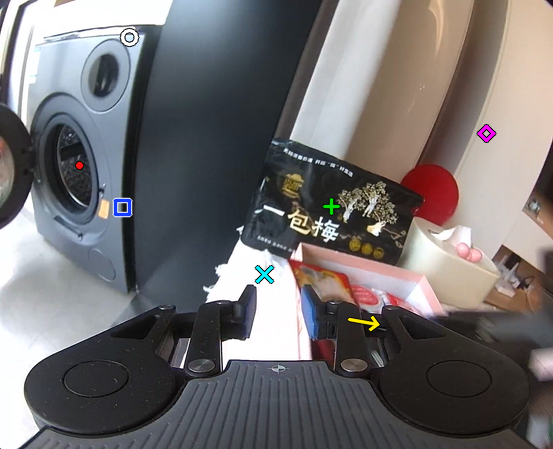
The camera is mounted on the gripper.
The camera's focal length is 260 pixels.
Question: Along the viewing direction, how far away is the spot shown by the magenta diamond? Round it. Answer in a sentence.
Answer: The estimated depth of the spot shown by the magenta diamond from the camera is 70cm.

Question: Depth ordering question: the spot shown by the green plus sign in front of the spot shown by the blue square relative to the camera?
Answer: yes

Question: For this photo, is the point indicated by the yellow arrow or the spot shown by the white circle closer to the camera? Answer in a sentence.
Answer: The nearer to the camera, of the point indicated by the yellow arrow and the spot shown by the white circle, is the point indicated by the yellow arrow.

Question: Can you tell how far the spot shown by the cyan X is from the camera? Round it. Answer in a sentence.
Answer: The z-distance from the camera to the spot shown by the cyan X is 34cm.

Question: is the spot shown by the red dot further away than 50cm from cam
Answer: yes

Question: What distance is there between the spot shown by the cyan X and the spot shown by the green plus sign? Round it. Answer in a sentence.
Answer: Measured point to point, the spot shown by the cyan X and the spot shown by the green plus sign are 13cm apart.

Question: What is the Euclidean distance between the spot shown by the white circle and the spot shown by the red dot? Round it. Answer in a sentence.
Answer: distance from the spot shown by the white circle to the spot shown by the red dot is roughly 49cm

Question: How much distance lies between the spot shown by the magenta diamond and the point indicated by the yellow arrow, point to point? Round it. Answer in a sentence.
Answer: The real-world distance between the spot shown by the magenta diamond and the point indicated by the yellow arrow is approximately 106cm.

